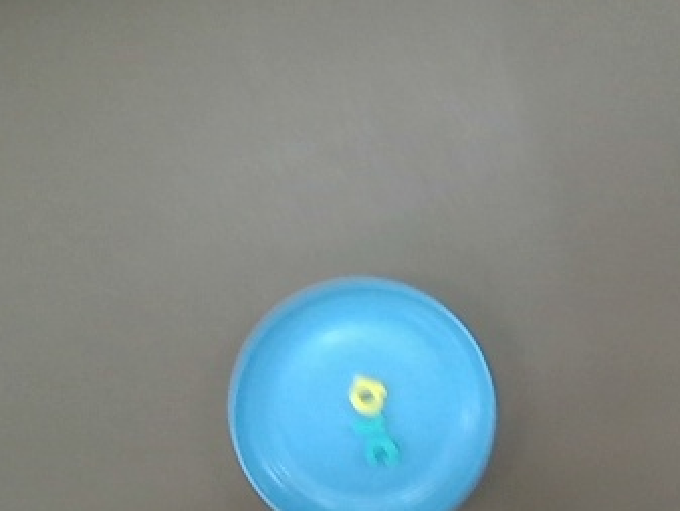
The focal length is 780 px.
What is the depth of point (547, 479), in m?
0.616
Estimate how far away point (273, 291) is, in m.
0.601
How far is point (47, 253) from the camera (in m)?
0.593
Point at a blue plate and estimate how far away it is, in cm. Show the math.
Pixel: (360, 390)
Endpoints: (244, 470), (480, 352)
Apparent size = √((480 − 244)² + (470 − 352)²) = 264 px
Actual size ≈ 19.8 cm
Distance from the camera = focal length × actual size / apparent size = 780 × 19.8 / 264 = 58.5 cm
